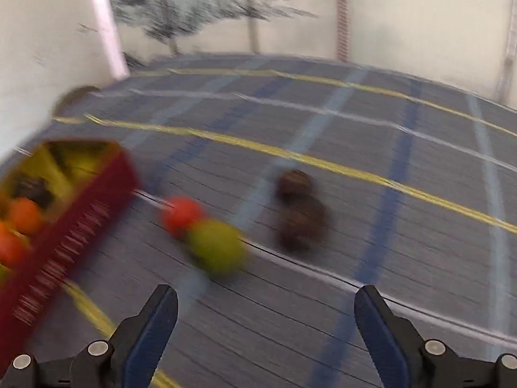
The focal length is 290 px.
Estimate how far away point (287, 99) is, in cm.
37.5
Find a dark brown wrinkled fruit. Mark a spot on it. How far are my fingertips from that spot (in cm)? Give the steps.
Where the fingertips would meet: at (268, 292), depth ≈ 12.9 cm
Dark brown wrinkled fruit: at (294, 183), depth ≈ 21.8 cm
Forward = object depth − fingertip depth = 21.8 − 12.9 = 8.9 cm
Right of the fingertips ≈ 2.1 cm
Down from the fingertips ≈ -5.9 cm
Distance = √(forward² + right² + down²) = √(8.9² + 2.1² + (-5.9)²) = 10.9 cm
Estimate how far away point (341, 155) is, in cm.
27.2
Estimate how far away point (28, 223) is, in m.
0.224
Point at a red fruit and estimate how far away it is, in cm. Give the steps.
Pixel: (182, 211)
Opposite edges: (165, 228), (194, 200)
Size in pixels = √((194 − 165)² + (228 − 200)²) = 40 px
Actual size ≈ 2.9 cm
Depth = focal length × actual size ÷ size in pixels = 290 × 2.9 ÷ 40 = 21.0 cm
